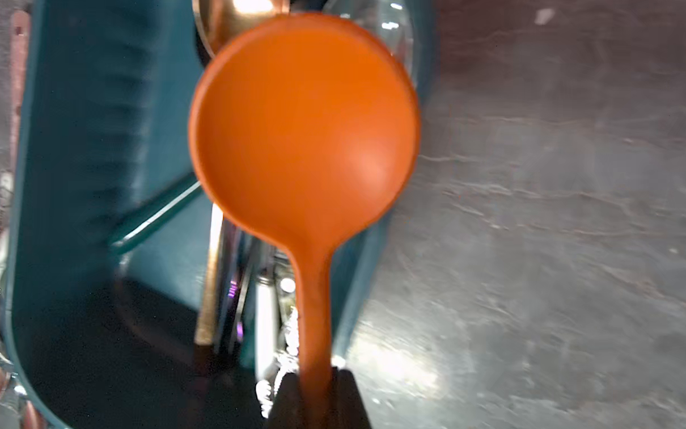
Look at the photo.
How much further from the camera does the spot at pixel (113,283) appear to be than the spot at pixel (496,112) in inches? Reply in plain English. The gap is 1.9 inches.
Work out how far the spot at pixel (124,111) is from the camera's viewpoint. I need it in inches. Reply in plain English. I'd say 7.8 inches.
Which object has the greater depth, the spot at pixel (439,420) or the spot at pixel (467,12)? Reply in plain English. Farther: the spot at pixel (439,420)
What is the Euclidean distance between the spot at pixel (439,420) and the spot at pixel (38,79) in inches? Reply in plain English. 9.9 inches
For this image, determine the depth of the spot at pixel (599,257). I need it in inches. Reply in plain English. Looks like 7.4 inches.
